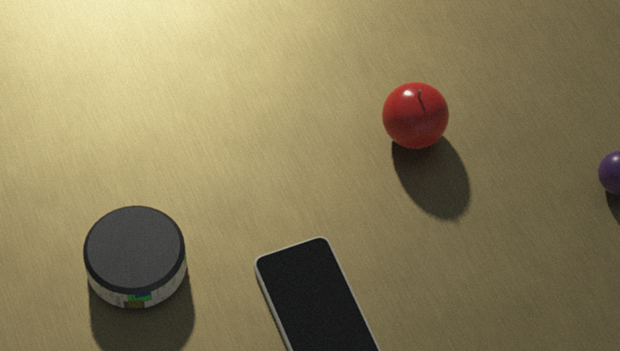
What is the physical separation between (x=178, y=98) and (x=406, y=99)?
21.6 centimetres

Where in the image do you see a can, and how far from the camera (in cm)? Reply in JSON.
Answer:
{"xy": [134, 257], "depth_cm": 108.6}

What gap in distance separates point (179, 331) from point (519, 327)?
0.936ft

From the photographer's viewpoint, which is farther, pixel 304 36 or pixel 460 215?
pixel 304 36

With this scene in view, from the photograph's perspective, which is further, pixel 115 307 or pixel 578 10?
pixel 578 10

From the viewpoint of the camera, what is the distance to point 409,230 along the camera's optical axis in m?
1.149

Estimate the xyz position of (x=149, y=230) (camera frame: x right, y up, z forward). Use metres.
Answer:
(-0.135, -0.046, 1.100)

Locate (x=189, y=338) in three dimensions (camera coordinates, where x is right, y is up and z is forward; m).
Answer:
(-0.100, -0.136, 1.087)

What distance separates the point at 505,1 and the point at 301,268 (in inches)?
14.44

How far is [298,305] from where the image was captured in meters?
1.098

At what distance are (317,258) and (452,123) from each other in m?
0.196

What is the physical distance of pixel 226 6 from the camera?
127.7 cm

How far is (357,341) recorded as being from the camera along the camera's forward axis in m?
1.081

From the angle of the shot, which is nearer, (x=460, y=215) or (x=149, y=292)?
(x=149, y=292)

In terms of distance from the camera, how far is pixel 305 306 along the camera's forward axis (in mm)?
1097

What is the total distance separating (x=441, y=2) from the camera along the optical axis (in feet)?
4.229

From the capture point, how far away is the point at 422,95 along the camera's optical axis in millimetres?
1159

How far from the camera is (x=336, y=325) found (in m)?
1.089
